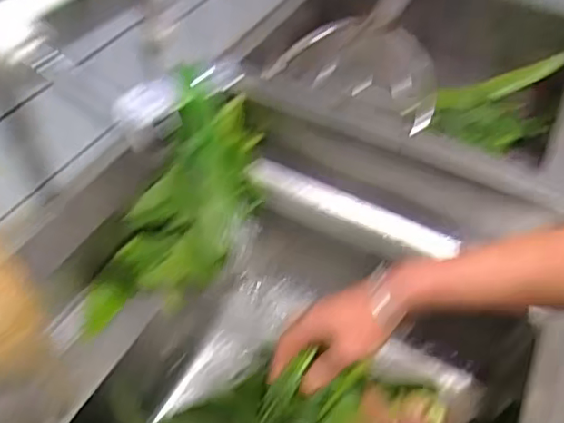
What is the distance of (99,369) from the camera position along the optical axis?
0.613 meters

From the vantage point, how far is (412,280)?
464mm

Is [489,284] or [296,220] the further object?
[296,220]

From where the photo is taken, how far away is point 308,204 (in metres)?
0.801

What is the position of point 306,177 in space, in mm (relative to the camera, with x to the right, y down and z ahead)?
(34, -47, 809)

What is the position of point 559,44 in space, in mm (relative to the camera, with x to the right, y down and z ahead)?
(625, -376, 1300)

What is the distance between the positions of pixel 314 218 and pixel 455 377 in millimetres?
301

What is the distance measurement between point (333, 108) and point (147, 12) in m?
0.264

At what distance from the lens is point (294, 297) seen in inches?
34.19

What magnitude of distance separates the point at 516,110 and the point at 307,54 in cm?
39.1

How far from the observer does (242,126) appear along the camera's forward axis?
0.808 metres

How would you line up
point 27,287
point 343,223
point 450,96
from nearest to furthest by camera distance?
point 27,287
point 343,223
point 450,96

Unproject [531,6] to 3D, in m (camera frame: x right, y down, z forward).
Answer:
(0.515, -0.422, 1.191)

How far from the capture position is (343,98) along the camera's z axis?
0.778 metres

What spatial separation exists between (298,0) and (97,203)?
0.500 metres

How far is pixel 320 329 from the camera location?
501mm

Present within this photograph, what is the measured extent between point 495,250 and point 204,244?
1.284 ft

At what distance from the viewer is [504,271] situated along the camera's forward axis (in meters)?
0.442

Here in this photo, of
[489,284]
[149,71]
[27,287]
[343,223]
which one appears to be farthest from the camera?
[343,223]

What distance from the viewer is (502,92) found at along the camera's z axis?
1.000 metres

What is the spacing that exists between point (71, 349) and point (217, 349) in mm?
257

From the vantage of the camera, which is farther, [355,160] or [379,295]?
[355,160]

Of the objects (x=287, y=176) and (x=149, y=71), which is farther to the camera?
(x=287, y=176)
